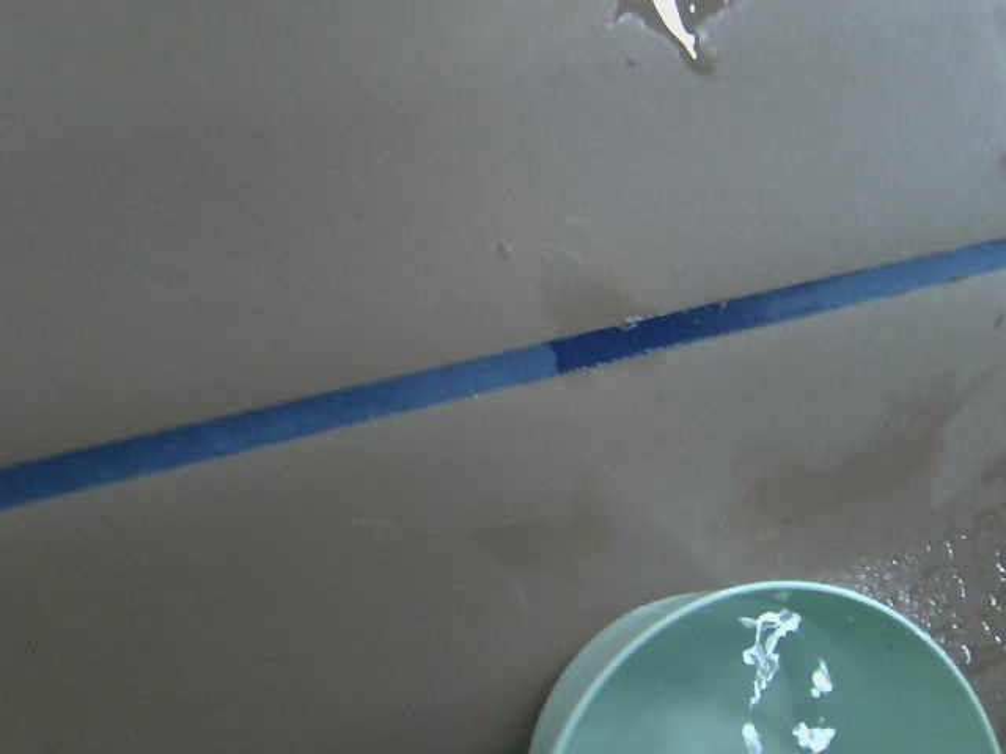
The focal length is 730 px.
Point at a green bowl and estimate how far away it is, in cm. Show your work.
Pixel: (777, 666)
Edges: (569, 667), (954, 667)
Size in pixels = 954 - 569 = 385 px
Actual size ≈ 9.8 cm
Depth = focal length · actual size / size in pixels = 730 · 9.8 / 385 = 18.6 cm
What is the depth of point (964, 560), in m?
0.224
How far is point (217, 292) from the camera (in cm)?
18.7
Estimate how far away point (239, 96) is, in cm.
19.2
